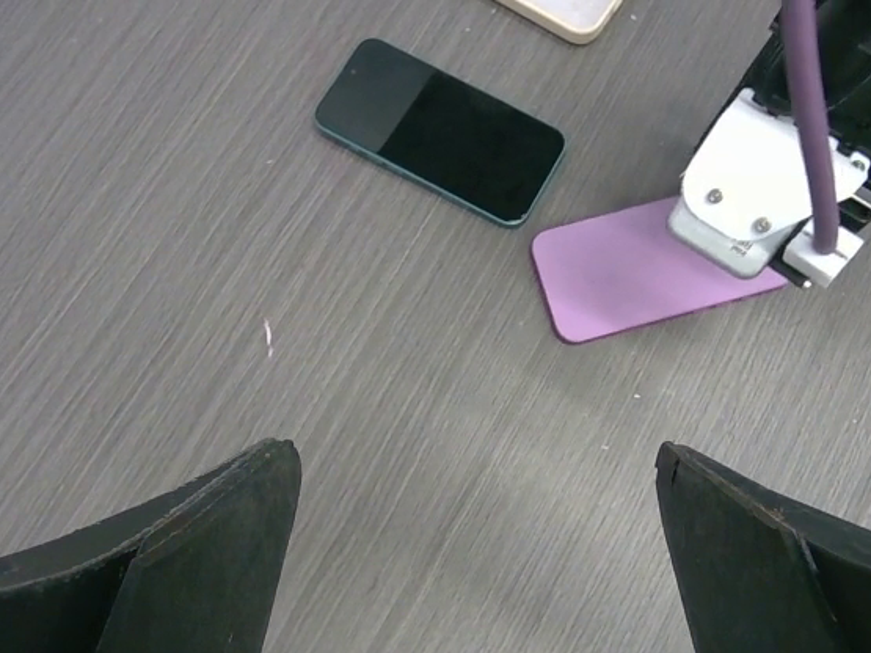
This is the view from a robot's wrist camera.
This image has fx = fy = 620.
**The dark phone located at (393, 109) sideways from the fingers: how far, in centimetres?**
5.4 left

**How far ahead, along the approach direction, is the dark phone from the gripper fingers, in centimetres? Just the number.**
28.5

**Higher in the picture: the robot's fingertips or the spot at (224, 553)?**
the robot's fingertips

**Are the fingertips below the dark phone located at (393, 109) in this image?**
yes

